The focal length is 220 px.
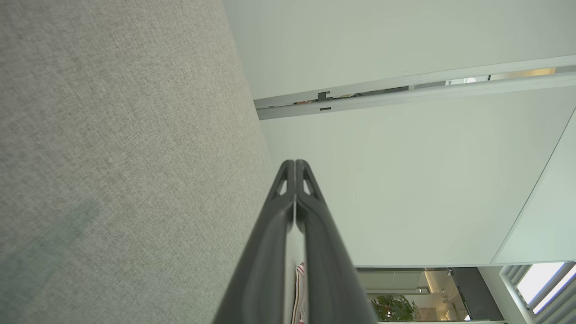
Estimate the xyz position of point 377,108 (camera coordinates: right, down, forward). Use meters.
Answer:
(0.277, -0.143, 0.673)

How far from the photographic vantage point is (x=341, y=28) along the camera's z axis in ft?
1.860

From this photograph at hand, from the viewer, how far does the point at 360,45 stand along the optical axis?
0.582 m

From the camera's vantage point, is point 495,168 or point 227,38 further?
point 495,168

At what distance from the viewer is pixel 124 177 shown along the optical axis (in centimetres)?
14.3

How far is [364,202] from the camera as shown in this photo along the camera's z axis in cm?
87.6

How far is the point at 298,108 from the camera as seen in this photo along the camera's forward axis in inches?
27.72

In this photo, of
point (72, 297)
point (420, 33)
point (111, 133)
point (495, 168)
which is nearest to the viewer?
point (72, 297)

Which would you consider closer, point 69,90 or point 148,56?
point 69,90

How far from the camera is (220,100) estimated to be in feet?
0.881

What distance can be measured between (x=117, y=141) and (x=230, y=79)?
0.190 metres

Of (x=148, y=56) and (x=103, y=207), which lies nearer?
(x=103, y=207)

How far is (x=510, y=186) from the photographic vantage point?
754mm

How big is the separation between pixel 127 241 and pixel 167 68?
0.462 feet

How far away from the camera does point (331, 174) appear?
825mm

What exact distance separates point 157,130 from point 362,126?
2.115 feet

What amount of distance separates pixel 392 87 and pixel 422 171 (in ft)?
1.096

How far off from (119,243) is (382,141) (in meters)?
0.734

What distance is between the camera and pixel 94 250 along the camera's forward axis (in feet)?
0.402

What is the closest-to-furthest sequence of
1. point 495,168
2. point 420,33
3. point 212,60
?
point 212,60 → point 420,33 → point 495,168

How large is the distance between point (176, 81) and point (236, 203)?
156 millimetres

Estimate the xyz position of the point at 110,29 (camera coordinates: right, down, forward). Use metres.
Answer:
(-0.119, -0.084, 0.141)

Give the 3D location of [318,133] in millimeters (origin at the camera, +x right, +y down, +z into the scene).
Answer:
(104, -72, 746)
